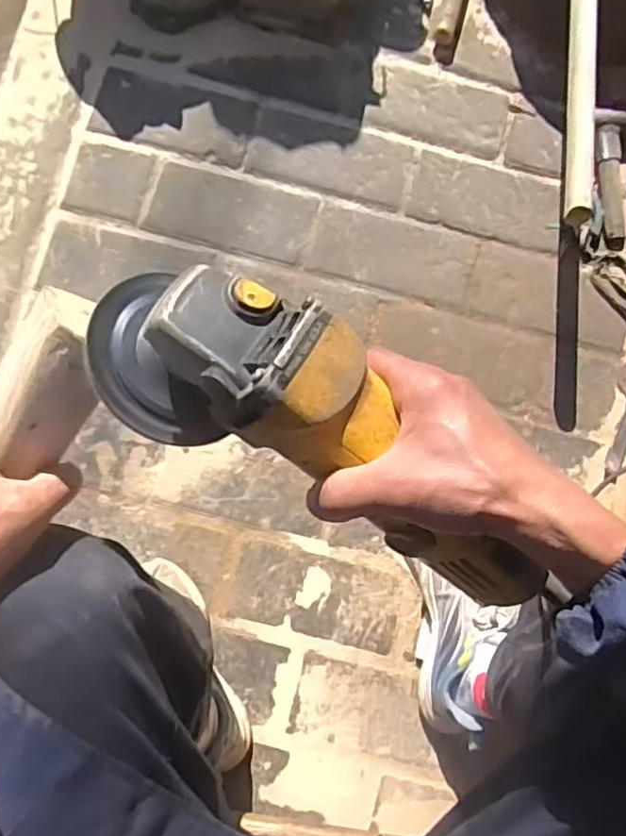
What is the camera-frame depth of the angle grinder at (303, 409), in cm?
34.3
